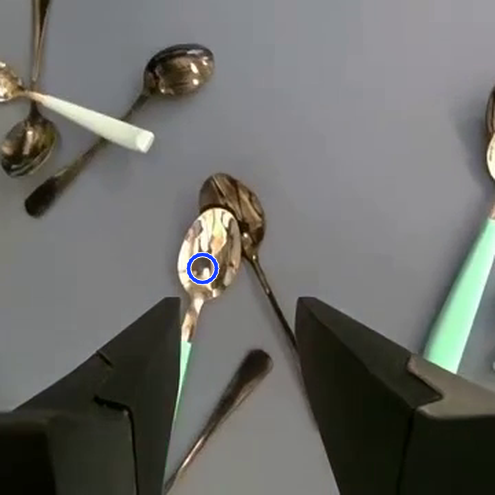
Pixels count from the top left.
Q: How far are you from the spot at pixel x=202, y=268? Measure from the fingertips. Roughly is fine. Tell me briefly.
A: The Euclidean distance from the gripper fingertips to the spot at pixel x=202, y=268 is 7 inches.
